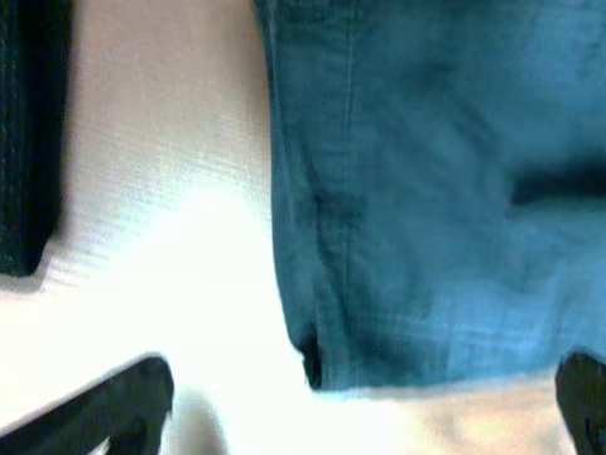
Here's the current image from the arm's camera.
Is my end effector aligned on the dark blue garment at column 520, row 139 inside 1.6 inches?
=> no
